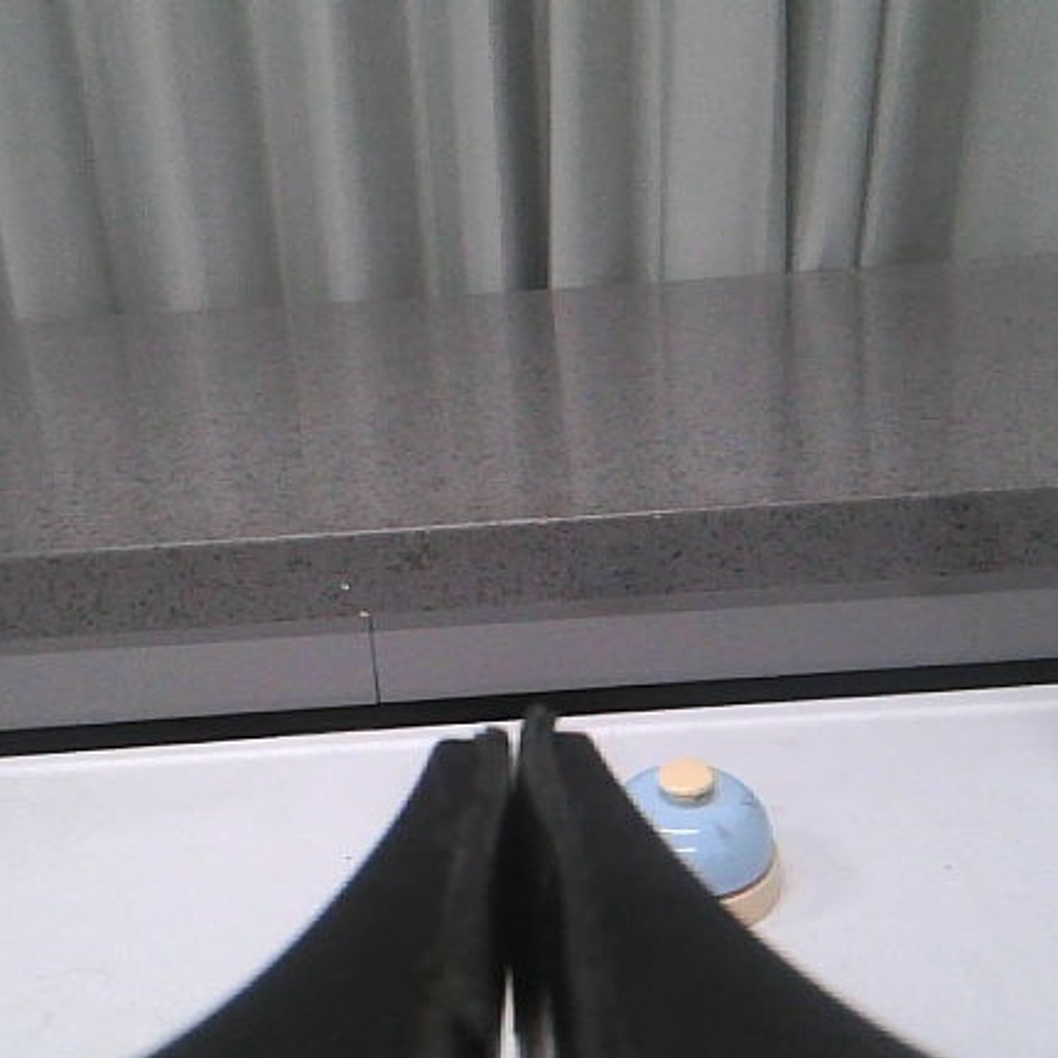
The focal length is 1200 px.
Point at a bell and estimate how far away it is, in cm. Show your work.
Position in the image: (703, 838)
Edge pixels: (663, 763), (777, 894)
Size in pixels = √((777 − 663)² + (894 − 763)²) = 174 px
Physical size ≈ 5.9 cm
Distance from the camera = focal length × physical size ÷ size in pixels = 1200 × 5.9 ÷ 174 = 40.7 cm
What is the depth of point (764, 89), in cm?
104.1
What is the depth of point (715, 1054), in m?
0.066
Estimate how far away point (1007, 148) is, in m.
1.128
